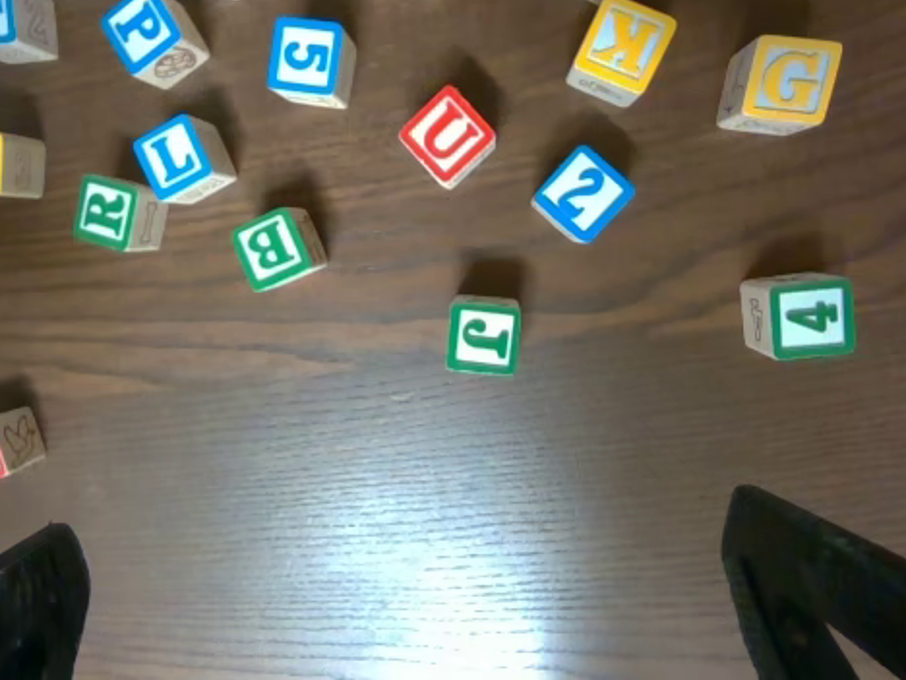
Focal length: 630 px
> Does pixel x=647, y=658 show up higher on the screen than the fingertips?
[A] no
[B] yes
A
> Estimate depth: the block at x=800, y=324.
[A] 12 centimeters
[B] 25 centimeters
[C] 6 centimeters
B
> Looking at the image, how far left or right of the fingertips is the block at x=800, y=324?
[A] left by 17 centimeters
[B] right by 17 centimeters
B
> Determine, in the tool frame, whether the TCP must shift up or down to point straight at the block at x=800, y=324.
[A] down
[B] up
A
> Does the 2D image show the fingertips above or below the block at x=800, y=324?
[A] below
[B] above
A
